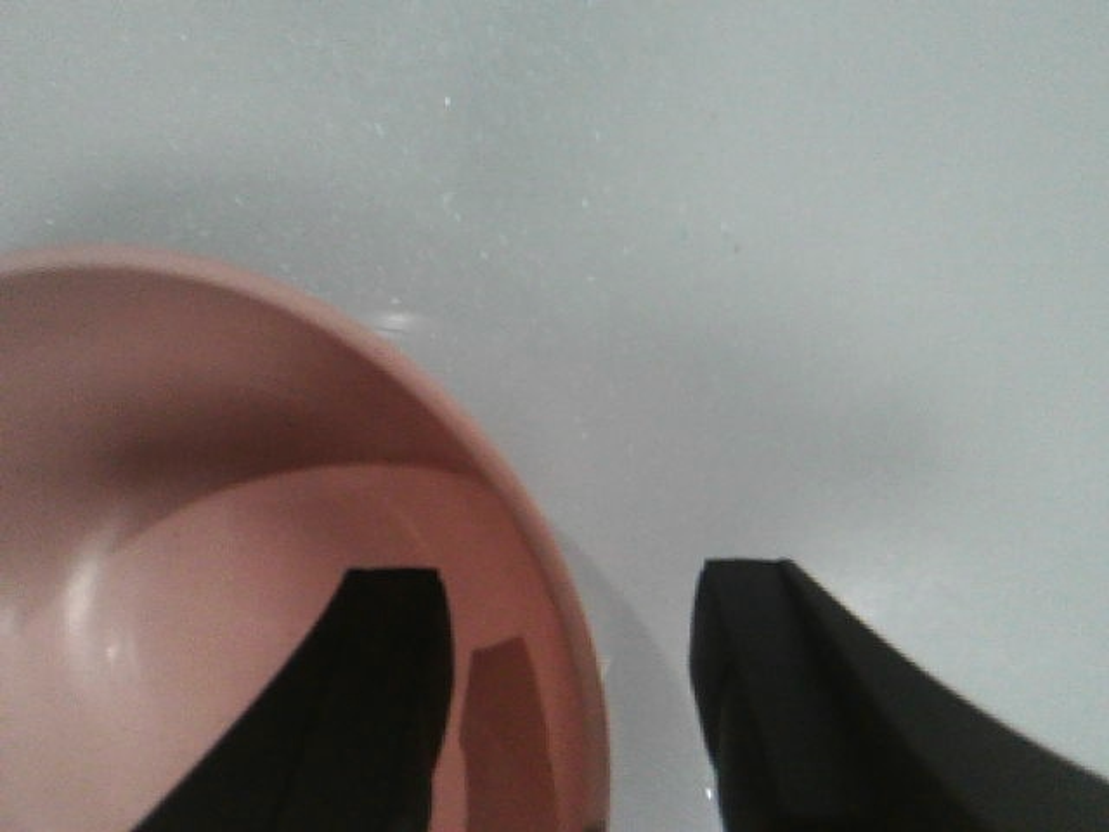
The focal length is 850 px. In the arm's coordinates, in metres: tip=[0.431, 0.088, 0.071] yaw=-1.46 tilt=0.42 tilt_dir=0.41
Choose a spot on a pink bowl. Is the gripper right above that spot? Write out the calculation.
Pink bowl: at (217, 446)
Spot straight below the gripper: (572, 629)
Offset right in the picture ≈ -0.068 m
Offset up in the picture ≈ 0.026 m
Picture right, in the arm's axes = (cos(yaw), sin(yaw)) = (cos(-1.46), sin(-1.46)) = (0.111, -0.994)
Picture up, in the arm's axes = (-sin(yaw), cos(yaw)) = (0.994, 0.111)
Move = offset right * picture right + offset up * picture up = -0.068 * (0.111, -0.994) + 0.026 * (0.994, 0.111) = (0.018, 0.070) m
Target = tip + move = (0.431, 0.088) + (0.018, 0.070) = (0.449, 0.158) m
Distance to move = sqrt(0.018^2 + 0.070^2) = 0.072 m
Lined up (within 0.02 m)? 0.072 >= 0.02, so no
